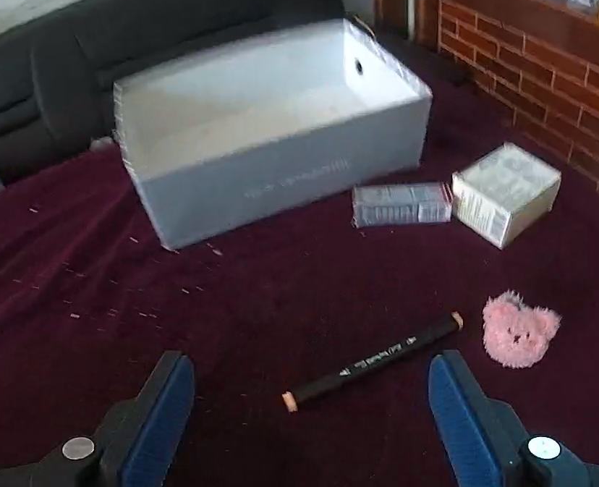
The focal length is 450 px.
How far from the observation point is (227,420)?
0.286 meters

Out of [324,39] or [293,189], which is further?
[324,39]

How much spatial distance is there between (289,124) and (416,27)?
1.146 metres

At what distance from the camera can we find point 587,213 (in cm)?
39.4

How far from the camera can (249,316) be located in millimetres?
349

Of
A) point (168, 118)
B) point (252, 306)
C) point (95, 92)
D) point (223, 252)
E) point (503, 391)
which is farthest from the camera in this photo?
point (95, 92)

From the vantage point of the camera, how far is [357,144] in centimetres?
39.0

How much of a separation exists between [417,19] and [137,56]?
3.031 ft

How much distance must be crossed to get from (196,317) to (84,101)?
1072mm

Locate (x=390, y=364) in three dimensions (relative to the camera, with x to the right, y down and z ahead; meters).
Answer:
(0.065, 0.087, 0.306)

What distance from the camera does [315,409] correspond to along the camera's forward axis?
0.942 ft

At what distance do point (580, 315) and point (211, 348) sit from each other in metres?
0.303

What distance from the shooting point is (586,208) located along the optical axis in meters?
0.399

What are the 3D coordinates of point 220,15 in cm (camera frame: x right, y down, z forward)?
(-25.0, -71.1, 124.0)

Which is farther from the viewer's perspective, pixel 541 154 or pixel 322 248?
pixel 541 154

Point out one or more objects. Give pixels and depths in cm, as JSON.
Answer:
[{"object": "white box", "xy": [277, 120], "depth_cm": 49.6}]

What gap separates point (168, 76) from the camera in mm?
444

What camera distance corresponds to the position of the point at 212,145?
0.473 metres
